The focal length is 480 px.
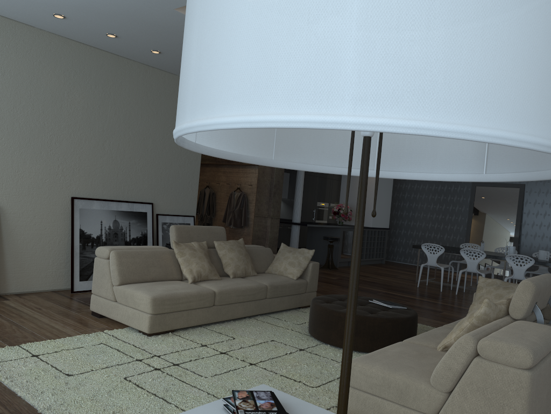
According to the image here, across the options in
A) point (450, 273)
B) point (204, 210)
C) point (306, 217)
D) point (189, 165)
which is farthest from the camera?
point (306, 217)

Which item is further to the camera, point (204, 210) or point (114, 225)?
point (204, 210)

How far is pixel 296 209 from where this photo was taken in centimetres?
1006

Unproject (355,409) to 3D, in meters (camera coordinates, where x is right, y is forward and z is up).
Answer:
(0.47, 2.83, -1.20)

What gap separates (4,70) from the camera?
5.13 m

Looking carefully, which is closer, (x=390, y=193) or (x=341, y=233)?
(x=341, y=233)

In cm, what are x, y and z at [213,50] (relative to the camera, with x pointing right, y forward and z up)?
(-9, 66, 21)

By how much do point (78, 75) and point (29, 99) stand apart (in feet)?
2.25

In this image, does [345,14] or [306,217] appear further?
[306,217]

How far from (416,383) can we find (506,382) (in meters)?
0.46

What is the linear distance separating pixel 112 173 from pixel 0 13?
6.99 feet

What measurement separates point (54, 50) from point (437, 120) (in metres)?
5.94

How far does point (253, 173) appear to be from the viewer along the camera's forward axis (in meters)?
9.18

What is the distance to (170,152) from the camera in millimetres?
6890

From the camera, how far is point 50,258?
566 centimetres

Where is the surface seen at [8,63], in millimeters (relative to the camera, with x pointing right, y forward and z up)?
(-2881, 5156, 1544)

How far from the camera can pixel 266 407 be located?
7.76 feet

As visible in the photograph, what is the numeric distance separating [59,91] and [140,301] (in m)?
2.91

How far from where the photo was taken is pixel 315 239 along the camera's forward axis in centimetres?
1111

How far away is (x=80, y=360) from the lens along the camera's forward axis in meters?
3.44

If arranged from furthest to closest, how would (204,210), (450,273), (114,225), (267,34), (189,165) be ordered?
(450,273)
(204,210)
(189,165)
(114,225)
(267,34)

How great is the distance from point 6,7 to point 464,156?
5.23 m

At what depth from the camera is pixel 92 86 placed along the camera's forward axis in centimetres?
590
